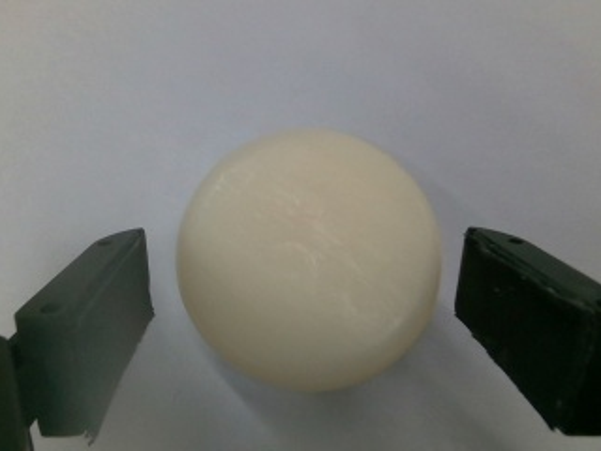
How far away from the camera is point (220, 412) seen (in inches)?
4.73

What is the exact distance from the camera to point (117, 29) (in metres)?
0.167

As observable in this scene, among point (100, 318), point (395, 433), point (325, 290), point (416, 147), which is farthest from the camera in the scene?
point (416, 147)

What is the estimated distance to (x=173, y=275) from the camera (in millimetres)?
133

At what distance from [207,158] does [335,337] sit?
0.276 feet

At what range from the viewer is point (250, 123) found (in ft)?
0.496

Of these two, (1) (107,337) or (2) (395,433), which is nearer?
(1) (107,337)

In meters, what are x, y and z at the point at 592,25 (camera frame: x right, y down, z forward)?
(0.109, -0.075, 0.161)

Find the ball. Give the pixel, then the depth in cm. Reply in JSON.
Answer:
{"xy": [308, 258], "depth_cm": 9.7}

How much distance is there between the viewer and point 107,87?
0.157 meters

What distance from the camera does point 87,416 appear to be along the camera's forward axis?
2.49 inches

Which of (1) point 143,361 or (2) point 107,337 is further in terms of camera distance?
(1) point 143,361

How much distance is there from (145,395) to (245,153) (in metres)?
0.080

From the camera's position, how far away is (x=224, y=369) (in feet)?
0.407

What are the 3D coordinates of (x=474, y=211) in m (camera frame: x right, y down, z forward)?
(0.057, -0.005, 0.139)

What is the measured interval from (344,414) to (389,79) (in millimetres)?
117

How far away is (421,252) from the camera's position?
9.9 cm

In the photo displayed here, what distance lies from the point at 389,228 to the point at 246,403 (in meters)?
0.068
